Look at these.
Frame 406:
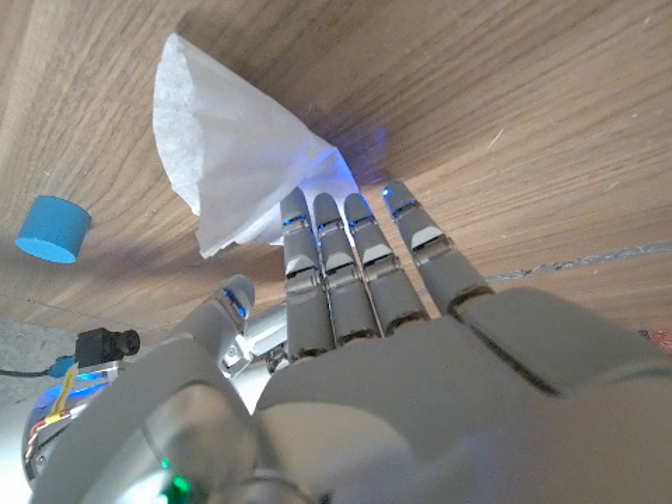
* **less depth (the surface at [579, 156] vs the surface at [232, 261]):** the surface at [579, 156]
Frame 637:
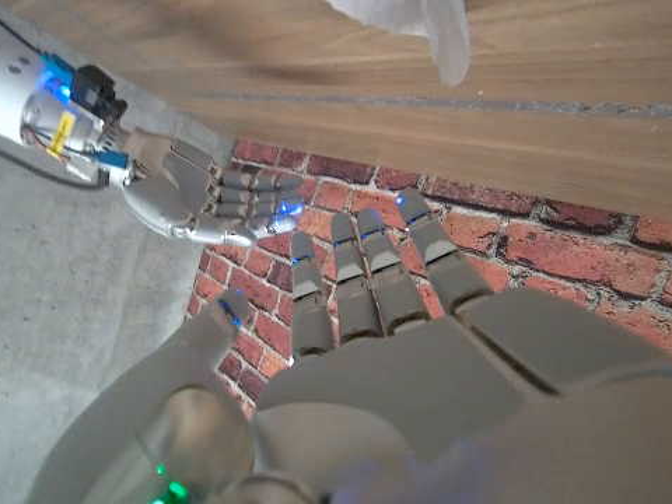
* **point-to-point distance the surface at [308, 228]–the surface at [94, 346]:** 664 mm
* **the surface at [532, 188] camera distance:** 515 mm
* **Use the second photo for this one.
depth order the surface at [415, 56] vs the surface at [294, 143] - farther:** the surface at [294, 143]
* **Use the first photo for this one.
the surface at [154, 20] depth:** 110 mm
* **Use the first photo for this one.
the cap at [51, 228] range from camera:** 190 mm
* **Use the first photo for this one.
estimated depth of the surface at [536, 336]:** 65 mm
